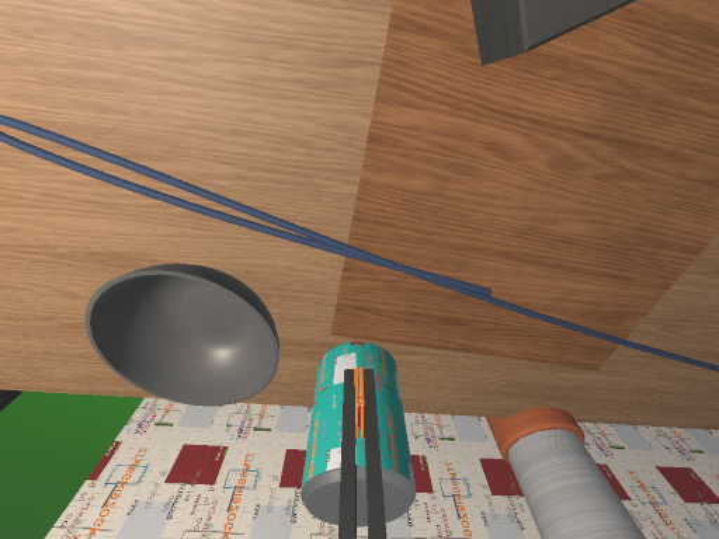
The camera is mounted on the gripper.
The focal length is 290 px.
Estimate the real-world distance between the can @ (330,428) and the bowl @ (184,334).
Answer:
About 0.149 m, straight-line.
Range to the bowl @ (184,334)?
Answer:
It's 0.245 m away.
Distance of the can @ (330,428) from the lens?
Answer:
Roughly 0.191 m.
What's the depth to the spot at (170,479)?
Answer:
I'd estimate 0.515 m.
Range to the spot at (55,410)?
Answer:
1.764 m.
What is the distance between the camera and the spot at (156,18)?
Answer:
About 0.147 m.
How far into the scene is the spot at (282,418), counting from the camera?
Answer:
It's roughly 0.633 m from the lens.
